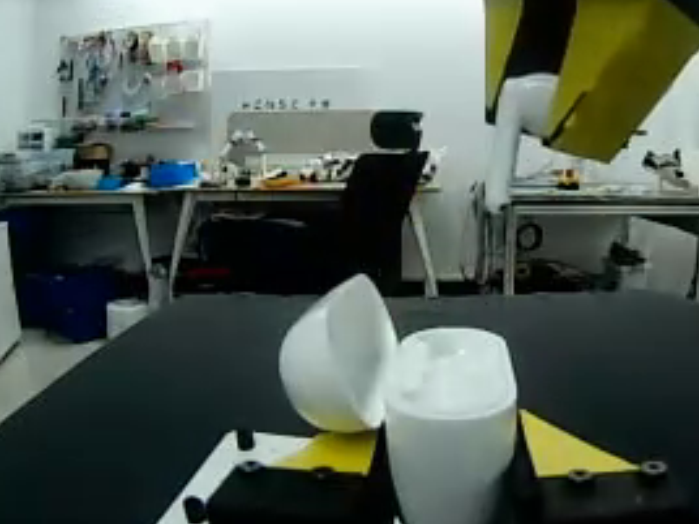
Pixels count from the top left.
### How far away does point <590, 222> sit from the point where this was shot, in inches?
Its depth is about 118.1 in.

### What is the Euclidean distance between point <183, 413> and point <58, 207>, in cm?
The distance is about 338.7 cm.

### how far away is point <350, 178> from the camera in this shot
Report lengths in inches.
82.9 in.

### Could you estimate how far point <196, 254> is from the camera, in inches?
Somewhere near 116.3 in.

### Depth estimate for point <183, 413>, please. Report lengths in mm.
It's about 405 mm away.

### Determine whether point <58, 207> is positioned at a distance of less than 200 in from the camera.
Yes.

